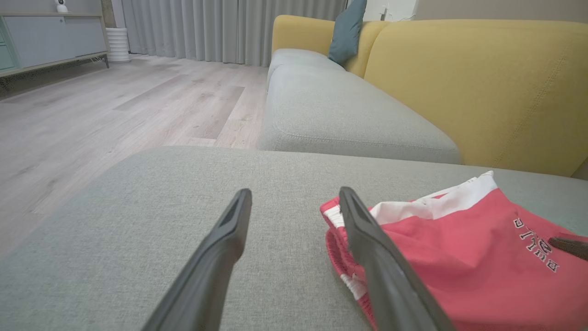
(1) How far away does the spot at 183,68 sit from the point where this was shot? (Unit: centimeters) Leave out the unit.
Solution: 265.2
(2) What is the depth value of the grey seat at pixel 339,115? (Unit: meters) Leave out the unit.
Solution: 0.629
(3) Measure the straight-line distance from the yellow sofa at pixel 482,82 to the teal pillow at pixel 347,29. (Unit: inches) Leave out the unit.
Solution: 50.8
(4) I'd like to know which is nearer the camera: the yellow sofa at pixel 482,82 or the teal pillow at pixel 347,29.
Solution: yellow sofa
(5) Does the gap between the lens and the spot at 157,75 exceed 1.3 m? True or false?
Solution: True.
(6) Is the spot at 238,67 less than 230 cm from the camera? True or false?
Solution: False.
